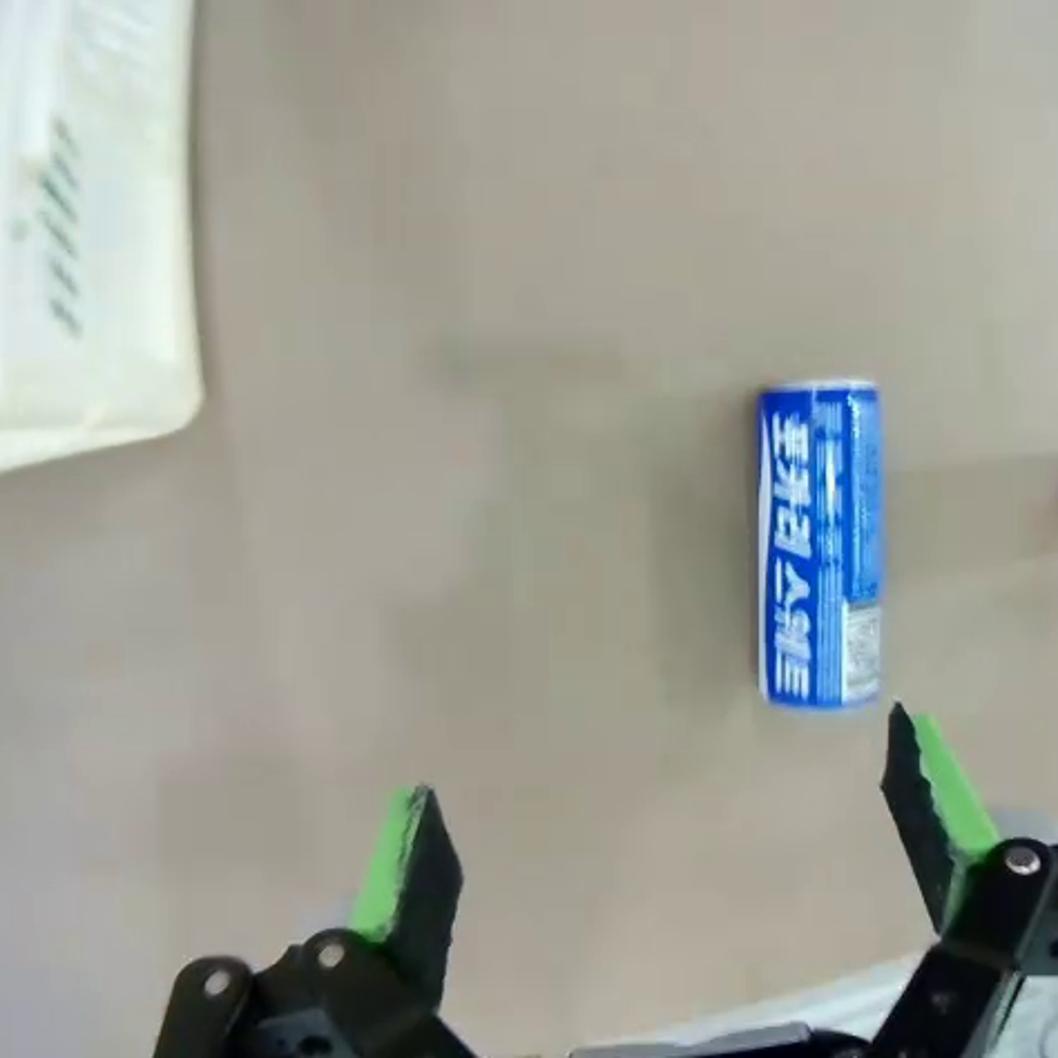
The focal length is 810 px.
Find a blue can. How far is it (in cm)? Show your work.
Location: (822, 434)
Endpoints: (819, 382), (822, 708)
Apparent size = sqrt((822 - 819)^2 + (708 - 382)^2) = 326 px
True size ≈ 12.9 cm
Distance = focal length * true size / apparent size = 810 * 12.9 / 326 = 32.1 cm
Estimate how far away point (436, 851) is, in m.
0.138
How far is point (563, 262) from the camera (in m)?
0.325
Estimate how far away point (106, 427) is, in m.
0.248
